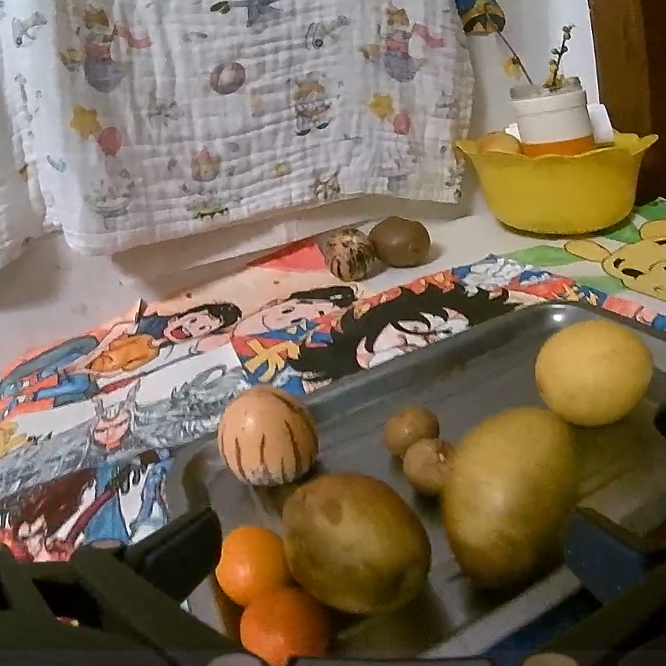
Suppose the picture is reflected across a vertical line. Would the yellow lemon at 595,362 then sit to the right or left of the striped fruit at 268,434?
left
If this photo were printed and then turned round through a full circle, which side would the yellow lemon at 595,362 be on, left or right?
right
